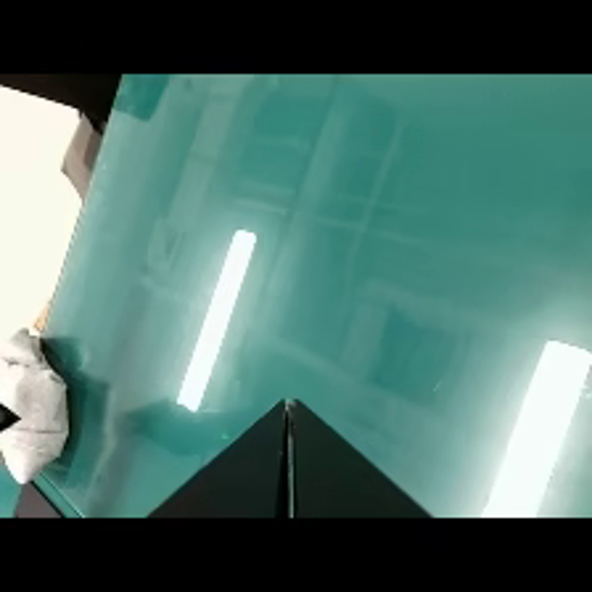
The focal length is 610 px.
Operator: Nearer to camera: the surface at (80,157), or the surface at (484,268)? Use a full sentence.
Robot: Between the surface at (484,268) and the surface at (80,157), the nearer to the camera turns out to be the surface at (484,268).
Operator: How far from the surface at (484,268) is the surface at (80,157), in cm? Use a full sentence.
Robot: The estimated distance from the surface at (484,268) to the surface at (80,157) is 176.8 cm.
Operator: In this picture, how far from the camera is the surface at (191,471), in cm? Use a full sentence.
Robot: Seen from the camera, the surface at (191,471) lies at a depth of 63.8 cm.
